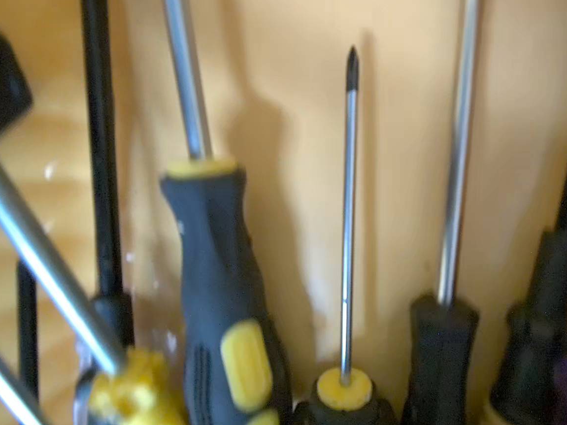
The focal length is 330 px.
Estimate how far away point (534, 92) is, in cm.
7.4
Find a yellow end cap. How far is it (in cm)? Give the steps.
Pixel: (349, 397)
Edge pixels: (316, 387), (372, 391)
Size in pixels = sqrt((372 - 316)^2 + (391 - 387)^2) = 56 px
True size: about 1.4 cm
Distance from the camera = focal length * true size / size in pixels = 330 * 1.4 / 56 = 8.2 cm
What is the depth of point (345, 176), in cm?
7.8
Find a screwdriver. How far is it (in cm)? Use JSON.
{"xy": [238, 395], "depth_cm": 7.2}
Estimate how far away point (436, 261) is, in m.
0.086
